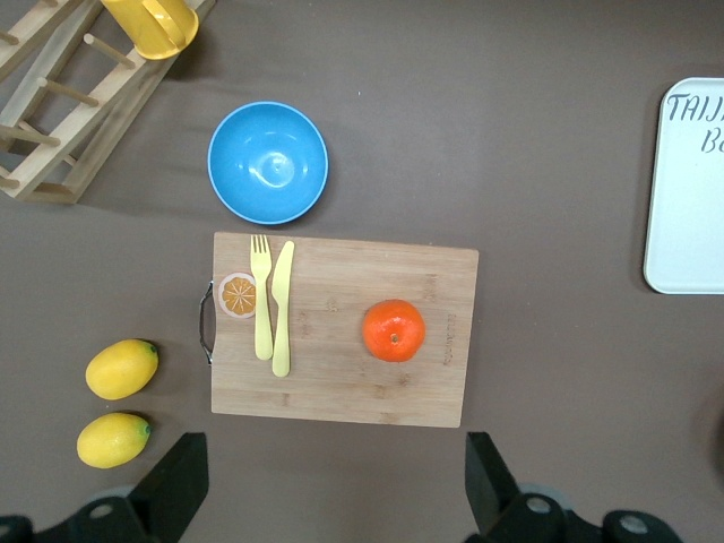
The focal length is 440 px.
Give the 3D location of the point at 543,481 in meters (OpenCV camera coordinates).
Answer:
(0.247, 0.284, 0.603)

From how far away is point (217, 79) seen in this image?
1.718 ft

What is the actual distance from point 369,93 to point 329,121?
0.059 m

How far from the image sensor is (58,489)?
594 mm

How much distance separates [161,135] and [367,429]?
0.457 m

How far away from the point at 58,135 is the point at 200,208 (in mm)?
160

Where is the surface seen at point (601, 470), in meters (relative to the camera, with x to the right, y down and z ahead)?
(0.326, 0.268, 0.602)

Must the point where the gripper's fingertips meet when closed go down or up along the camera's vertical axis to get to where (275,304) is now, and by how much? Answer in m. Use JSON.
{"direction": "up", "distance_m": 0.027}

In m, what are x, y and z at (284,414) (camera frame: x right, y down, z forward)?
(-0.106, 0.181, 0.572)

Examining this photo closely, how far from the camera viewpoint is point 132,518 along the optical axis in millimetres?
101

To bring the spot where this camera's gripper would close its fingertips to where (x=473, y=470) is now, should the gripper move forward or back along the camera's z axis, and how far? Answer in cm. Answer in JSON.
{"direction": "back", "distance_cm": 2.6}

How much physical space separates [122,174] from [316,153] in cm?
24.5

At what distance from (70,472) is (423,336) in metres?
0.514

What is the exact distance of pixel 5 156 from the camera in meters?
0.529

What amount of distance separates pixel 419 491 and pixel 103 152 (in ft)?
1.951

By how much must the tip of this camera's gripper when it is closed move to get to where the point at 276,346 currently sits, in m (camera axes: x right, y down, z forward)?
(-0.102, 0.027, 0.390)

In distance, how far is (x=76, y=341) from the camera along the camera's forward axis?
1.856 ft

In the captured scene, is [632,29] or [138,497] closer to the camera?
[138,497]

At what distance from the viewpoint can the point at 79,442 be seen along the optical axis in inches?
21.10

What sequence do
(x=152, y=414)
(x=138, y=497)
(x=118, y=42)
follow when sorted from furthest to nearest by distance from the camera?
(x=152, y=414)
(x=118, y=42)
(x=138, y=497)

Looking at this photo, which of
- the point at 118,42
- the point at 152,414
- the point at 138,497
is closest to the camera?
the point at 138,497

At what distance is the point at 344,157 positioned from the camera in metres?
0.540

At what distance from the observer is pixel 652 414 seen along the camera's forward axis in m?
0.592

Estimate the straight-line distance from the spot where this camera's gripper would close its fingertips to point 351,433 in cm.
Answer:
45.0

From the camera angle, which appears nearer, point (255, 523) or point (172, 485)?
point (172, 485)

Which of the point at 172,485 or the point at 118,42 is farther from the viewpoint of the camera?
the point at 118,42

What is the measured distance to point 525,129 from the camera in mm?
537
